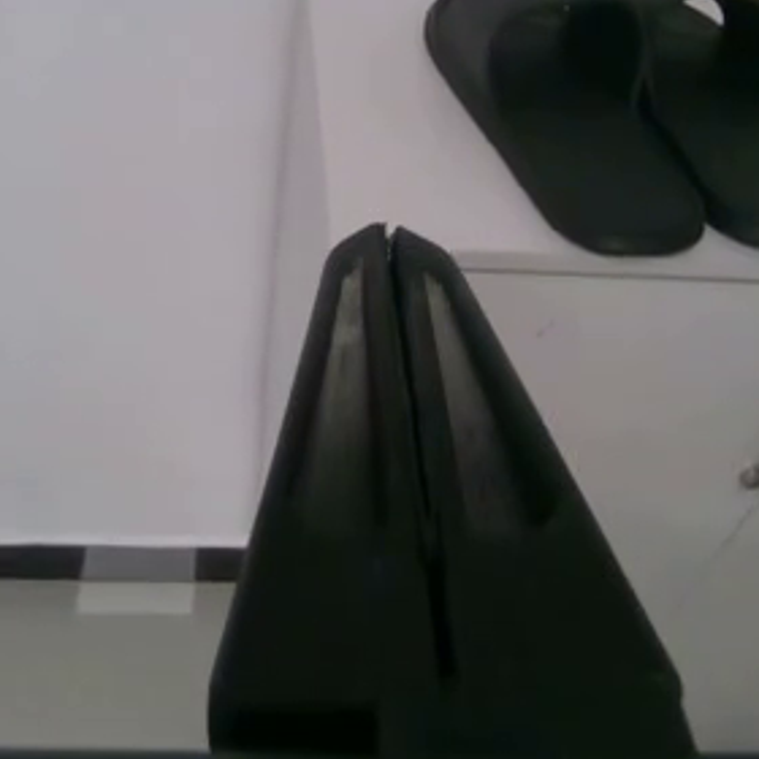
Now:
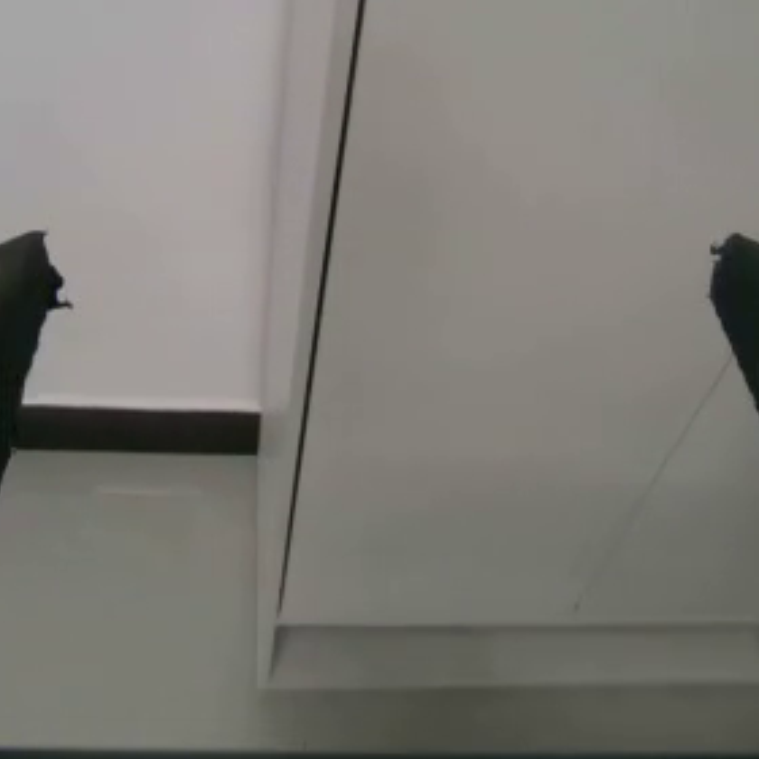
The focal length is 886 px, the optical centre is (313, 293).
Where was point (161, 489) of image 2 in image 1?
[156, 616]
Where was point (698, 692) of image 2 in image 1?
out of view
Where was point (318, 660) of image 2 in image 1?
out of view
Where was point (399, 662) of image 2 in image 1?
out of view
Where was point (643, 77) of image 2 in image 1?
[584, 439]
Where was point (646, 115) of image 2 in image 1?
[588, 461]
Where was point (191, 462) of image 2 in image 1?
[184, 587]
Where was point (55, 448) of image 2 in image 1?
[56, 577]
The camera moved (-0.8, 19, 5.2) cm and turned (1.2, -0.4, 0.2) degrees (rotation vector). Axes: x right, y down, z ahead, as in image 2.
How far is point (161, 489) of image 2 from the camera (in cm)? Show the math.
In image 1: (156, 616)
Lens distortion: small
Corrected for the turn = (156, 616) rotated by (-1.2, 0.4, -0.2) degrees = (162, 637)
Shift in y = 637 − 489 = 148 px
Pixels from centre = 637 − 293 = 344 px
Depth = (focal length × move down − pixels from centre × move ahead) ÷ shift = (886 × 19 − 344 × 5.2) ÷ 148 = (16834 − 1788.8) ÷ 148 = 15045.2 ÷ 148 = 101.7 cm
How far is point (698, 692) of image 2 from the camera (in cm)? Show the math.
In image 1: out of view, so can't triangulate
Depth ≈ 94.0 cm
